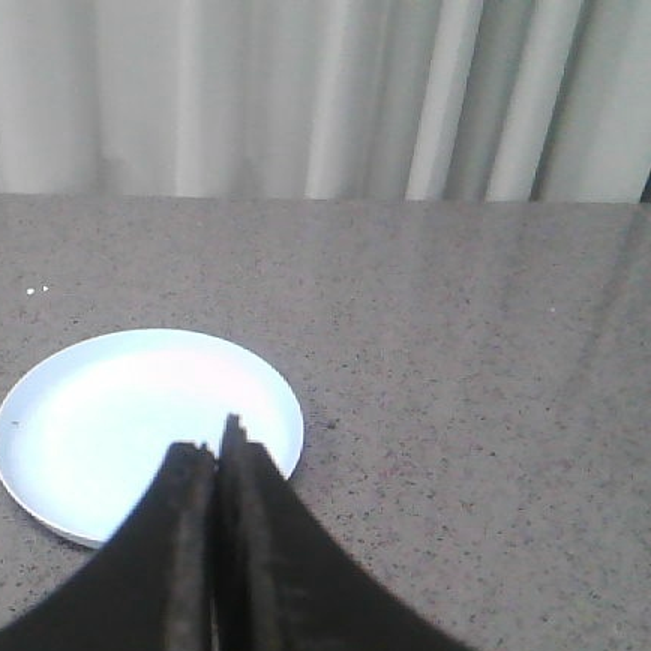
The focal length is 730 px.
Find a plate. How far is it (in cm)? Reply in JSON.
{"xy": [84, 428], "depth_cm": 46.4}
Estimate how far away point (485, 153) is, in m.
0.748
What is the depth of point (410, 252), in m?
0.655
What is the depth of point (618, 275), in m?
0.628
